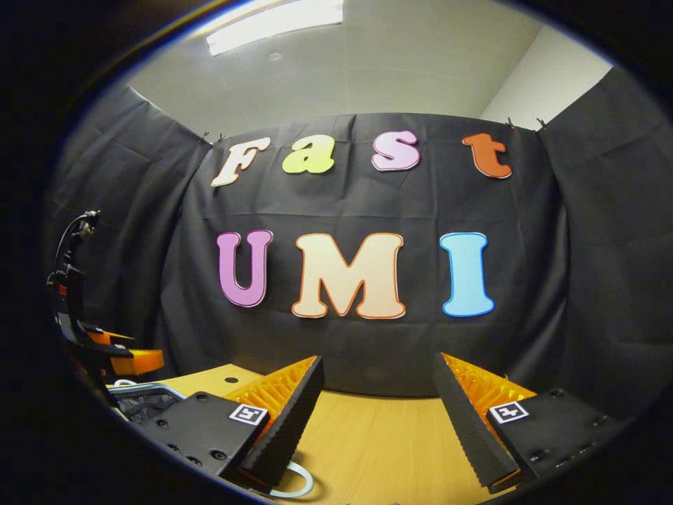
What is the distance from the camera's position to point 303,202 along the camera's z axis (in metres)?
0.821

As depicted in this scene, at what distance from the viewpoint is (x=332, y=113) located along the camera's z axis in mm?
2217

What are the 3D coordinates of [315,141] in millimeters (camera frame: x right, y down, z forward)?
(-120, -582, 930)

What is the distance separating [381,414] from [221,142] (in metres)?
1.675

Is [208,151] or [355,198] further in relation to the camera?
[208,151]

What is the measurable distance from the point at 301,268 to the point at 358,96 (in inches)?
91.43

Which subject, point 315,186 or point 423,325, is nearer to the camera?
point 423,325

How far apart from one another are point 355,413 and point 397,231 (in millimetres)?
682

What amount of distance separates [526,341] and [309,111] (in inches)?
119.13

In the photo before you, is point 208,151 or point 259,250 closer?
point 259,250

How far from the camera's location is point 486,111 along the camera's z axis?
1592 millimetres

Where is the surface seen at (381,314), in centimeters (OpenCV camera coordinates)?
(13.3, 21.8, 66.0)

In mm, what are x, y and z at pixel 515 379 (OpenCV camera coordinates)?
(653, 567, 518)

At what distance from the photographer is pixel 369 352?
63.8cm

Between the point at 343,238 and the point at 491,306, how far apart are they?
55.9 centimetres

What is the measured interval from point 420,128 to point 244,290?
1064mm

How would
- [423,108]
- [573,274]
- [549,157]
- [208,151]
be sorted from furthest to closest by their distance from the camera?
[423,108] > [208,151] > [549,157] > [573,274]

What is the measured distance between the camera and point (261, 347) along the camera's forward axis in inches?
28.04

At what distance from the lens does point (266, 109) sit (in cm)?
214.0

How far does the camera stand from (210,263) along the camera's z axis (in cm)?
82.7

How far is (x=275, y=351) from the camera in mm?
699

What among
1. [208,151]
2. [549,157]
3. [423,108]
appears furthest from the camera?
[423,108]

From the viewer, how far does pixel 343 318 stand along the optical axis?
0.680 meters
